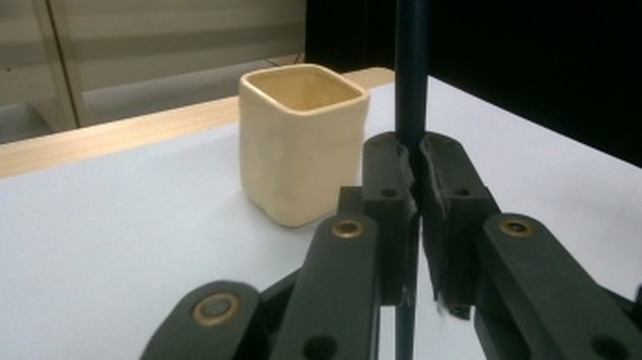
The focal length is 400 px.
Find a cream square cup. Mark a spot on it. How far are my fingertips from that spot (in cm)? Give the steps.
Where the fingertips would meet: at (405, 167), depth ~ 11.4 cm
Cream square cup: at (291, 145), depth ~ 28.1 cm
Ahead = object depth - fingertip depth = 28.1 - 11.4 = 16.7 cm
Right of the fingertips ~ -6.6 cm
Down from the fingertips ~ -0.5 cm
Distance = sqrt(ahead**2 + right**2 + down**2) = sqrt(16.7**2 + (-6.6)**2 + (-0.5)**2) = 18.0 cm
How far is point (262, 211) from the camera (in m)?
0.342
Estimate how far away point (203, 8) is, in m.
1.504
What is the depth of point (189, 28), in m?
1.495
